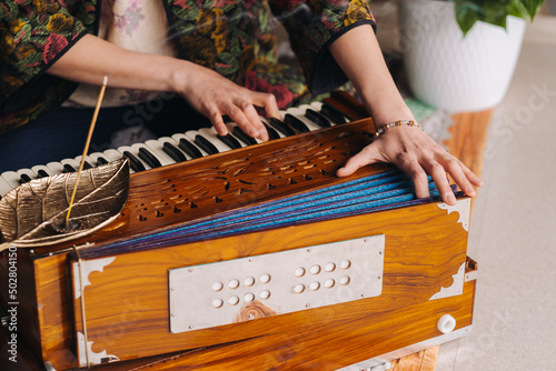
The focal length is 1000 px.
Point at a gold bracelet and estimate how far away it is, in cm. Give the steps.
Position in the image: (397, 124)
Edges: (375, 132), (418, 123)
Span in pixels = √((418 - 375)² + (132 - 123)²) = 44 px
Physical span ≈ 6.1 cm
Distance from the camera = focal length × physical span / span in pixels = 1000 × 6.1 / 44 = 138.6 cm
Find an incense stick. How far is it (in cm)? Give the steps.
Position in the image: (87, 146)
Edges: (66, 226), (106, 76)
Span in pixels = √((106 - 66)² + (226 - 76)²) = 155 px
Physical span ≈ 17.8 cm
Distance from the camera = focal length × physical span / span in pixels = 1000 × 17.8 / 155 = 114.8 cm
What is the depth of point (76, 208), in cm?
120.1
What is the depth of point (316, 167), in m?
1.32
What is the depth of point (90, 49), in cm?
146.5
